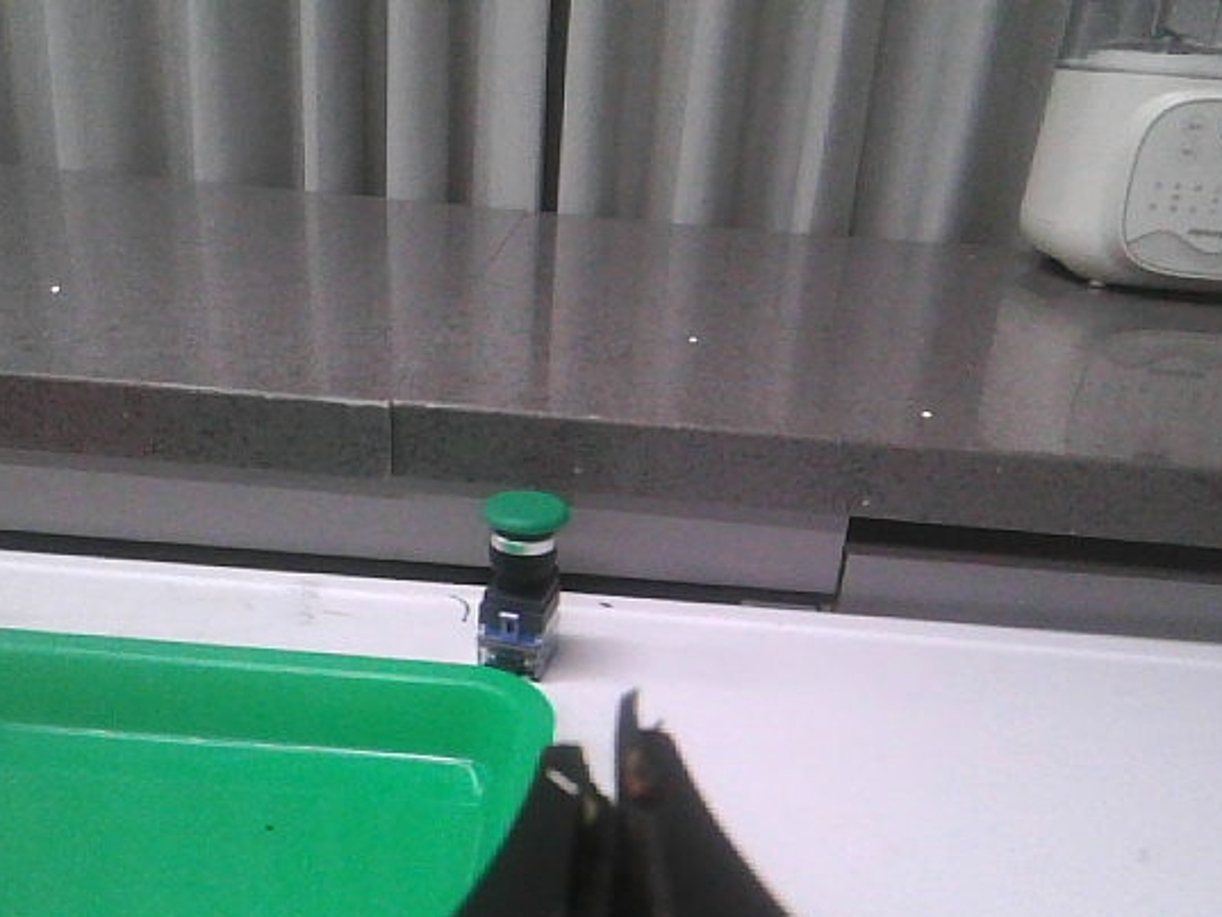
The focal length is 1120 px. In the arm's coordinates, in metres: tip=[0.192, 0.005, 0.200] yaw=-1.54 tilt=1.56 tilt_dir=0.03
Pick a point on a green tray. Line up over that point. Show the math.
Green tray: pixel (158, 863)
Where the gripper would land: below the image
Gap right in the image ≈ -0.142 m
Gap up in the image ≈ 0.204 m
Image right, in the arm's axes = (cos(yaw), sin(yaw)) = (cos(-1.54), sin(-1.54)) = (0.031, -1.000)
Image up, in the arm's axes = (-sin(yaw), cos(yaw)) = (1.000, 0.031)
Move = gap right × image right + gap up × image up = -0.142 × (0.031, -1.000) + 0.204 × (1.000, 0.031) = (0.200, 0.148) m
New position = tip + move = (0.192, 0.005) + (0.200, 0.148) = (0.392, 0.153) m
Length of the move = √(0.200² + 0.148²) = 0.249 m
Lined up before the move (within 0.02 m)? 0.249 ≥ 0.02, so no
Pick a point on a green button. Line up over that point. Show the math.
Green button: pixel (529, 513)
Where the gripper would land: below the image
Gap right in the image ≈ -0.029 m
Gap up in the image ≈ 0.342 m
Image right, in the arm's axes = (cos(yaw), sin(yaw)) = (cos(-1.54), sin(-1.54)) = (0.031, -1.000)
Image up, in the arm's axes = (-sin(yaw), cos(yaw)) = (1.000, 0.031)
Move = gap right × image right + gap up × image up = -0.029 × (0.031, -1.000) + 0.342 × (1.000, 0.031) = (0.341, 0.040) m
New position = tip + move = (0.192, 0.005) + (0.341, 0.040) = (0.533, 0.045) m
Length of the move = √(0.341² + 0.040²) = 0.343 m
Lined up before the move (within 0.02 m)? 0.343 ≥ 0.02, so no
